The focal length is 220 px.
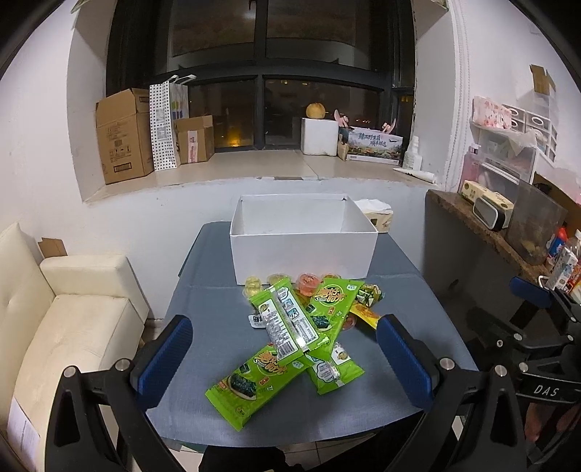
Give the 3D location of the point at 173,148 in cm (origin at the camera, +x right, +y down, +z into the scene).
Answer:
(-48.2, -43.8, 78.7)

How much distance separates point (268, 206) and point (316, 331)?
372mm

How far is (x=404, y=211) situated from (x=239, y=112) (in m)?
0.941

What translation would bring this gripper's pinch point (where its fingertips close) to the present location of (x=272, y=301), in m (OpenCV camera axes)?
(-0.023, 0.048, 0.237)

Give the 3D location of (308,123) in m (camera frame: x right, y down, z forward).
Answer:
(0.101, -0.586, 0.905)

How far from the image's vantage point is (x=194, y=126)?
0.791 m

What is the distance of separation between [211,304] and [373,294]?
31.3 centimetres

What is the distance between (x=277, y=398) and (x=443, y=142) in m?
1.020

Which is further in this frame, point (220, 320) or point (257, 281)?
point (257, 281)

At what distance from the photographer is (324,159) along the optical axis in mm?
929

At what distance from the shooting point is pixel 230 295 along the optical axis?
433 mm

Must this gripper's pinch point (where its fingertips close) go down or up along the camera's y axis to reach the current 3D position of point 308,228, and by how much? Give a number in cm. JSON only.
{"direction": "up", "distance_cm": 10.0}

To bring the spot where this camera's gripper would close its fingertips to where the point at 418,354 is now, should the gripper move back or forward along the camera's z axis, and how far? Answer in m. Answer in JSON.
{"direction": "back", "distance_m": 0.060}

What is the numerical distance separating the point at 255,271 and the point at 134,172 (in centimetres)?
74.8

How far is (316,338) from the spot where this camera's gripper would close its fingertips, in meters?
0.194

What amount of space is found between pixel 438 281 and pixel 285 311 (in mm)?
1162

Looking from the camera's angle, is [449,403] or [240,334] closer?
[449,403]

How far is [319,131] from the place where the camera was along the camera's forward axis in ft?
3.047

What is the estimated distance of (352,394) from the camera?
268 millimetres

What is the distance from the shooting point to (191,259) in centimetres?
52.6

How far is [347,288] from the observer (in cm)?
35.9

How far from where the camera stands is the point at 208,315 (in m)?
0.387

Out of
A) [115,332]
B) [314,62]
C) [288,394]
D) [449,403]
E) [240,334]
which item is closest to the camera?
[449,403]

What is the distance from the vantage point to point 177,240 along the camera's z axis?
0.743 meters

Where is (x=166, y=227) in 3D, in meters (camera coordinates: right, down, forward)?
(-0.423, -0.085, 0.707)

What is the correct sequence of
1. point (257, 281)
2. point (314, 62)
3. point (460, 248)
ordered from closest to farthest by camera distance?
1. point (257, 281)
2. point (314, 62)
3. point (460, 248)

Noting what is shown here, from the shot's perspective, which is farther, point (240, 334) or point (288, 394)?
point (240, 334)
